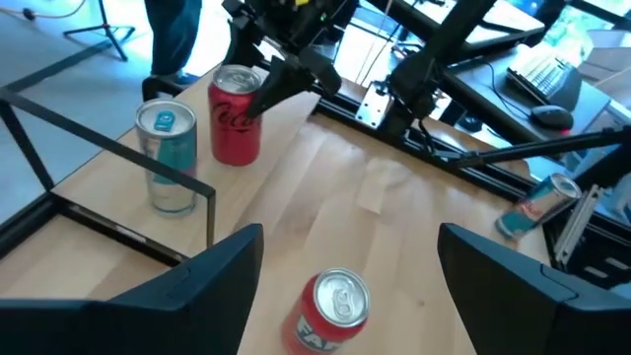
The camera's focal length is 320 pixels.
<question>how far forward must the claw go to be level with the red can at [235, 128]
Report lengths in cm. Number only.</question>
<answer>28.8</answer>
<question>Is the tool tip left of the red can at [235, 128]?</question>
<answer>No</answer>
